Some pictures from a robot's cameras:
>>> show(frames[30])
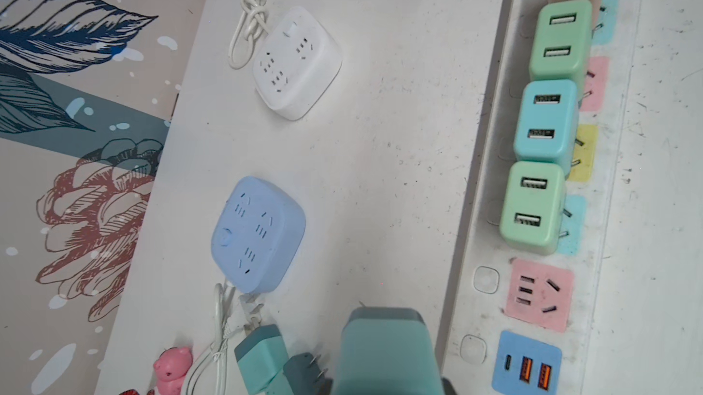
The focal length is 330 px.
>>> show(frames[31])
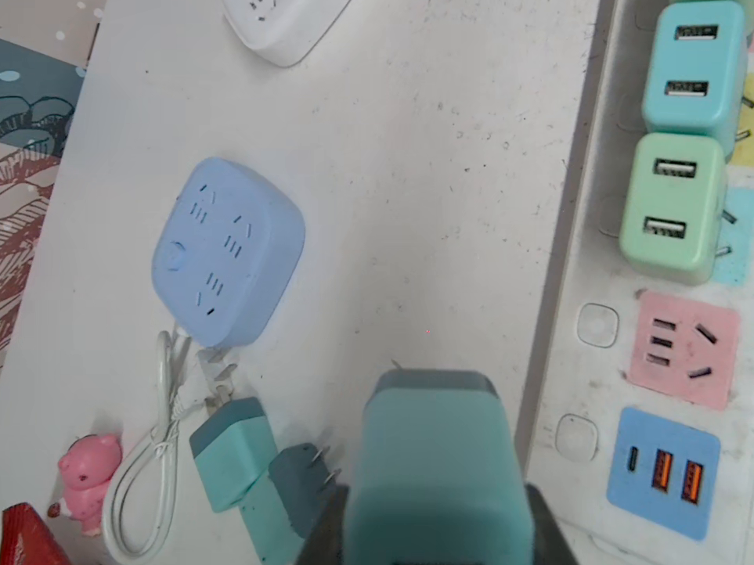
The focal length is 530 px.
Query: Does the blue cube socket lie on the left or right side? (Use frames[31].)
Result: right
